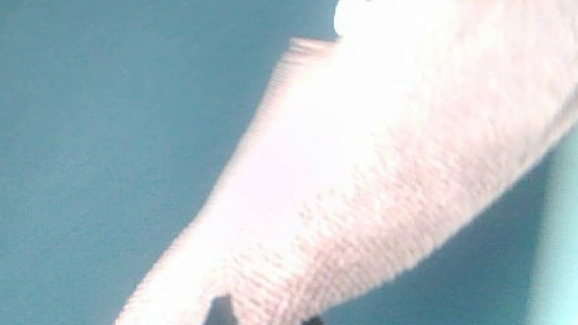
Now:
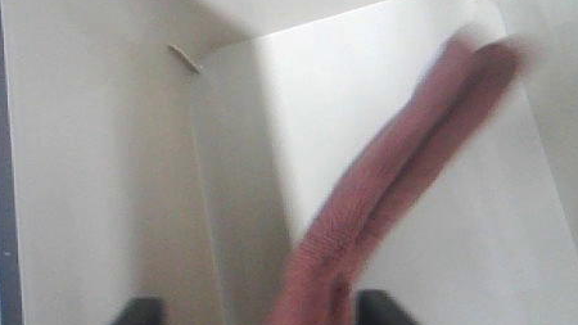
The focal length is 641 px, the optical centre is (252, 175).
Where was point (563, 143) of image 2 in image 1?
out of view
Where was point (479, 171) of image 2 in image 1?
out of view
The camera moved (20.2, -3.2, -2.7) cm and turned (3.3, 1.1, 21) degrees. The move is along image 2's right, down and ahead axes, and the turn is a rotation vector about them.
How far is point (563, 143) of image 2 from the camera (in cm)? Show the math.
In image 1: out of view, so can't triangulate
Depth by eye ≈ 39.0 cm
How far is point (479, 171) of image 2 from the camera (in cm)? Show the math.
In image 1: out of view, so can't triangulate
Depth by eye ≈ 40.1 cm
